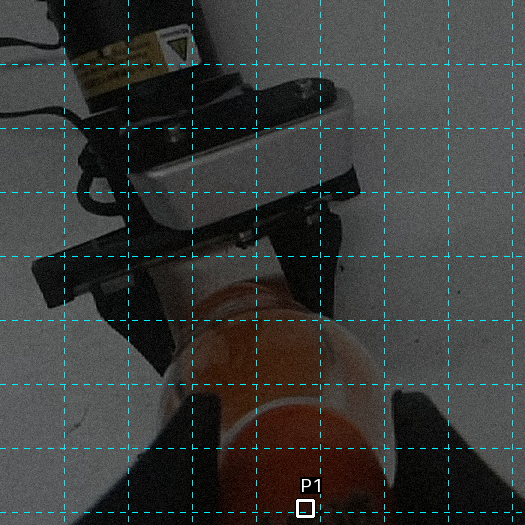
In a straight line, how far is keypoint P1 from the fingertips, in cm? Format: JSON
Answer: {"estimate_cm": 1.4}
